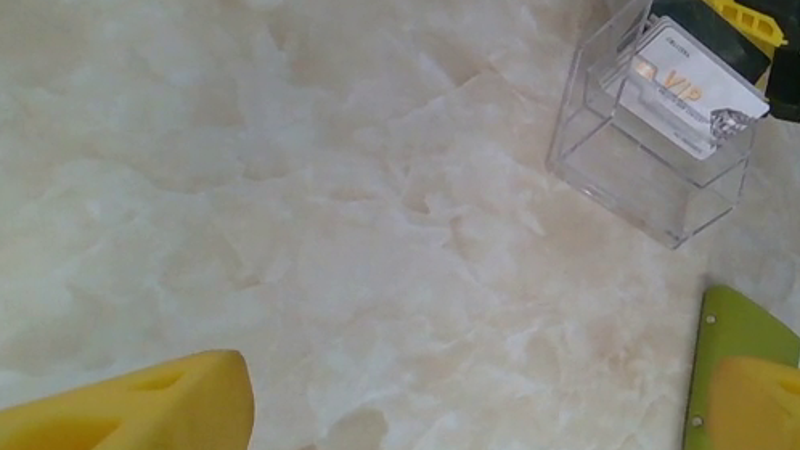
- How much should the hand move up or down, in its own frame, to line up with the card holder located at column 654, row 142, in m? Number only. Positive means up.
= -0.103
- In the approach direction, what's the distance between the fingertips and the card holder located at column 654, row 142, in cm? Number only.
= 30.9
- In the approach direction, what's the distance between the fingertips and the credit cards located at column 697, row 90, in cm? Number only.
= 29.2
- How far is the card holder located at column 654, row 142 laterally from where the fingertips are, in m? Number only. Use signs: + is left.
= -0.115
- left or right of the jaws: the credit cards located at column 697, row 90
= right
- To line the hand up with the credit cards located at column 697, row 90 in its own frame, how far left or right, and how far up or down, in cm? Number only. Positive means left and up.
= -13.2, -6.1
